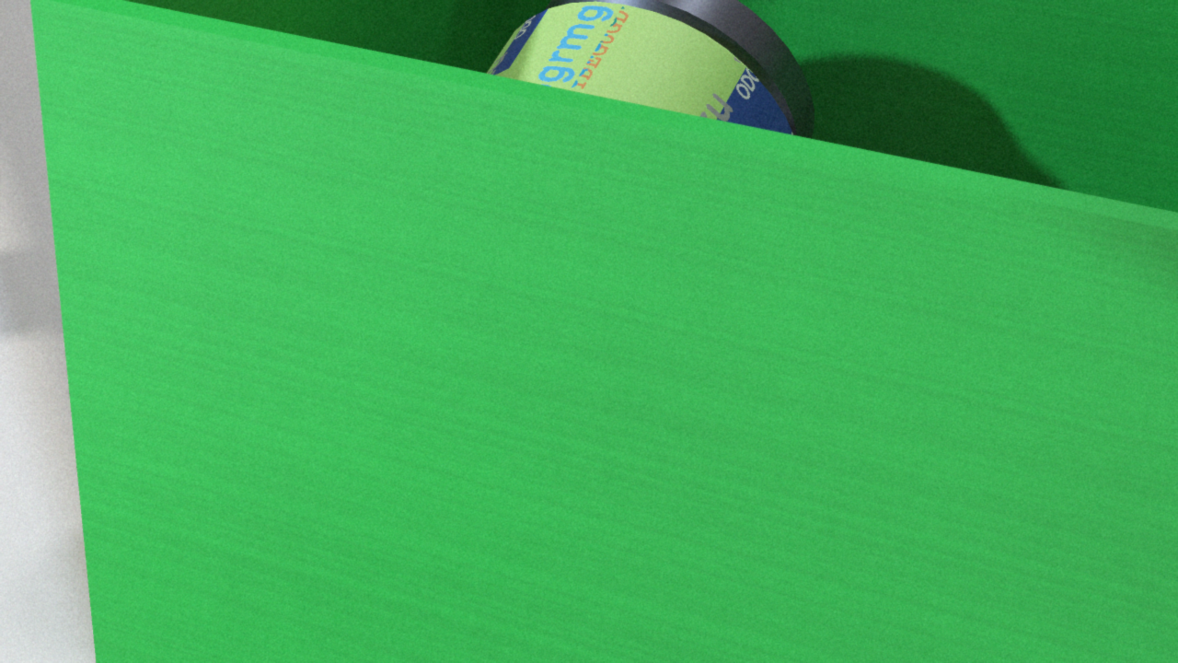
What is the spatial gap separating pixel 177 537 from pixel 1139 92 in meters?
0.257

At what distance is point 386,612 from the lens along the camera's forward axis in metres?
0.450

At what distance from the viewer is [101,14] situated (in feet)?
1.355

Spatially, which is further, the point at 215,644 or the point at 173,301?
the point at 215,644

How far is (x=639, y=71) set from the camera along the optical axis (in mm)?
489

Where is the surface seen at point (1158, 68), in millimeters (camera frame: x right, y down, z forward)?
(139, -64, 533)

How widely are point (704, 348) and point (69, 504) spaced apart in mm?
329

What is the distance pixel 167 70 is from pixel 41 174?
474 millimetres

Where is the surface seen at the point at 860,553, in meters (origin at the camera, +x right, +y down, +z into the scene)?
(0.049, 0.040, 0.394)

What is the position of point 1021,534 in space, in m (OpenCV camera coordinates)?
(0.075, 0.035, 0.378)

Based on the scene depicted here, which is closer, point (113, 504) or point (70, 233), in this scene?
point (70, 233)

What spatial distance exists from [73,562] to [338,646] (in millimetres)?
199

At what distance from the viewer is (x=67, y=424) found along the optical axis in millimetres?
701

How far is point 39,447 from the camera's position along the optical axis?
688 millimetres

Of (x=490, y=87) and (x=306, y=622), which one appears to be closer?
(x=490, y=87)

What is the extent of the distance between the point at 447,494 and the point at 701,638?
57 mm

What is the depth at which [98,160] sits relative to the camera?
0.429m

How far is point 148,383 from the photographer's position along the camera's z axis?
1.476 ft

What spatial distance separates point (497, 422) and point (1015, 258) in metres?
0.110

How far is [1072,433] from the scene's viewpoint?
365 mm

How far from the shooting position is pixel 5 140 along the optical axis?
89.4 centimetres

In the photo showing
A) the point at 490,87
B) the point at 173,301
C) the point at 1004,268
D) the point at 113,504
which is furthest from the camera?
the point at 113,504

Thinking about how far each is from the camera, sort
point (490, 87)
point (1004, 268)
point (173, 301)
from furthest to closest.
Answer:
point (173, 301) → point (490, 87) → point (1004, 268)
